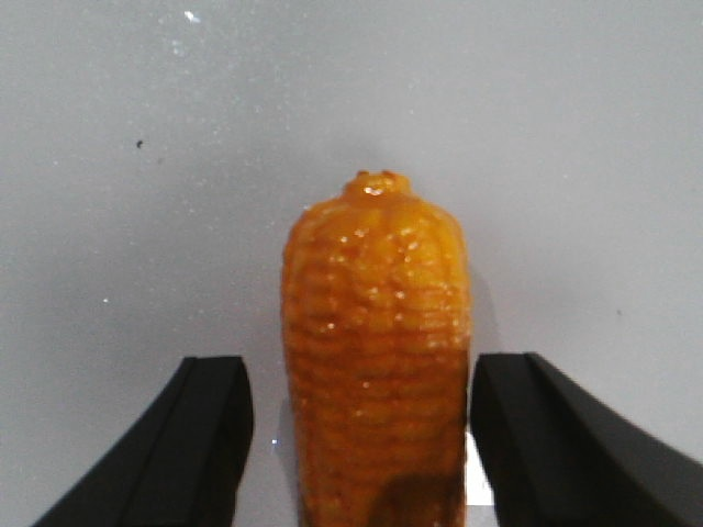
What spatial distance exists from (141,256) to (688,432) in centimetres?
15.8

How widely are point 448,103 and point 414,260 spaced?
0.06 m

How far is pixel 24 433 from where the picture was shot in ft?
0.51

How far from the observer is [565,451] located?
3.37 inches

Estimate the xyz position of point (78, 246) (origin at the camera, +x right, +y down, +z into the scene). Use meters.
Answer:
(-0.076, -0.001, 0.153)

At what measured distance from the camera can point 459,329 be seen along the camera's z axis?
11.1 cm

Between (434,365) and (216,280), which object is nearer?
(434,365)

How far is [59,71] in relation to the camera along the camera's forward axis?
0.501 feet

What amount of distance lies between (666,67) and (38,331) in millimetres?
187

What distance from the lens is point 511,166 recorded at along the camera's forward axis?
0.487 feet

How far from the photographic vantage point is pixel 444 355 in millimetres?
108

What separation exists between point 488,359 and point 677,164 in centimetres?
8.5

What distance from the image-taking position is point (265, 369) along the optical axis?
0.15 m

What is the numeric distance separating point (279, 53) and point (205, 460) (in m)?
0.11

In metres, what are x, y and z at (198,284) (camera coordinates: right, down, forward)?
(-0.042, 0.010, 0.152)

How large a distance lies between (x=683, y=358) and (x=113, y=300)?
15.8 cm

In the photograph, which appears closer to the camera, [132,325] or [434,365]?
[434,365]

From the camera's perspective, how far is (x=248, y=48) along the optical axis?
151 millimetres

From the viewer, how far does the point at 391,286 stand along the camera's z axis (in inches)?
4.19

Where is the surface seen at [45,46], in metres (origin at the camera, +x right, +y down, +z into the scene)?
(-0.085, -0.057, 0.153)

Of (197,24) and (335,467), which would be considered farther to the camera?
(197,24)
